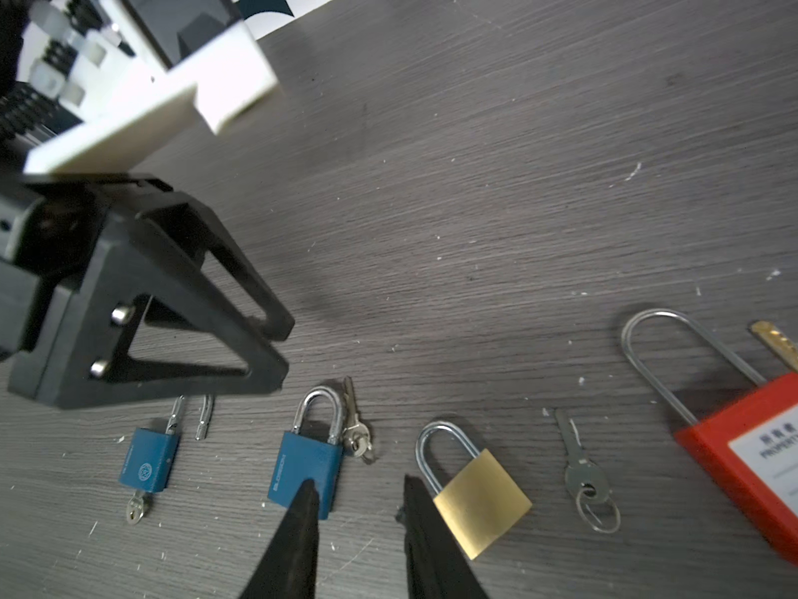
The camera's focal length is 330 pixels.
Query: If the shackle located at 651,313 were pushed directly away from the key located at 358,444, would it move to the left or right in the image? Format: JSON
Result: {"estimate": "right"}
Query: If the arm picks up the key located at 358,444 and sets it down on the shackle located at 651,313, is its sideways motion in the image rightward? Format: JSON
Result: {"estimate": "yes"}
